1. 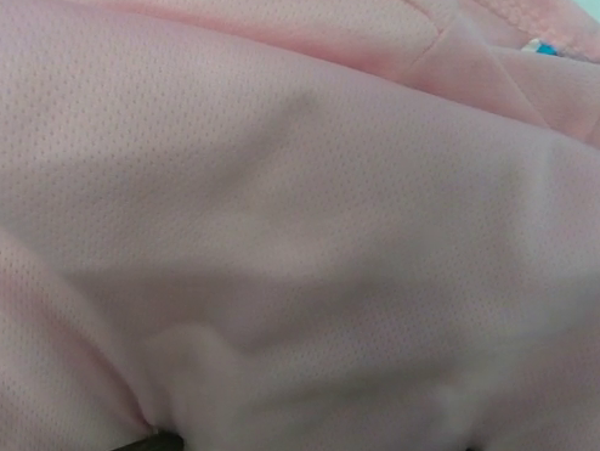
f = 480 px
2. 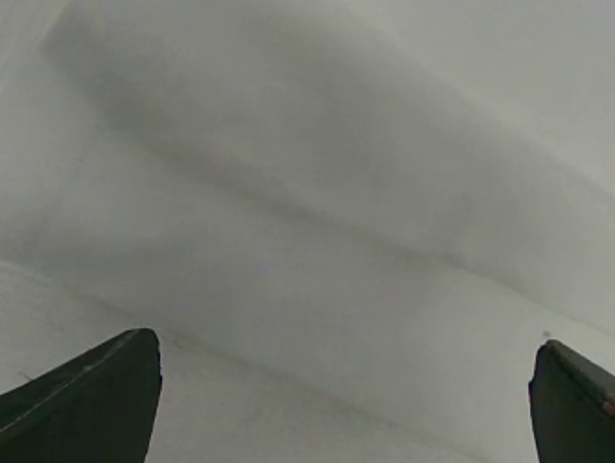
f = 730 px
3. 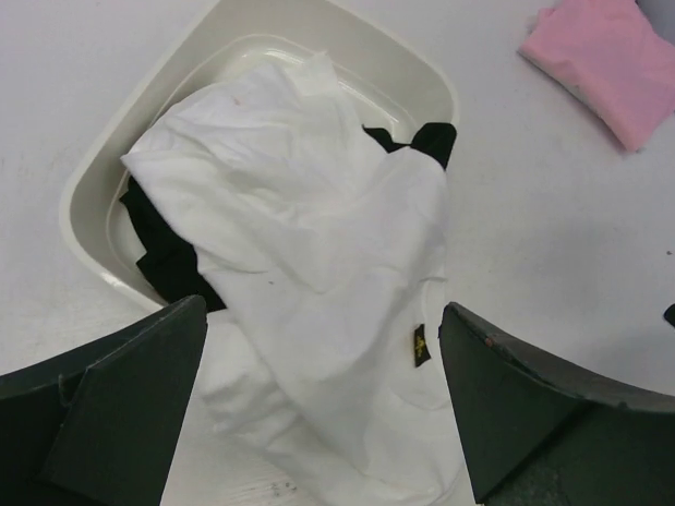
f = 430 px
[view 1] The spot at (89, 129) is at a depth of 9.4 cm.
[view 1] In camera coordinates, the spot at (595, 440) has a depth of 11.0 cm.
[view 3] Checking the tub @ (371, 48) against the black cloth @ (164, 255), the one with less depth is the black cloth.
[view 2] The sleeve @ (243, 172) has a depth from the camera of 18.2 cm.
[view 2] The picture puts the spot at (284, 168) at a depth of 18.3 cm.
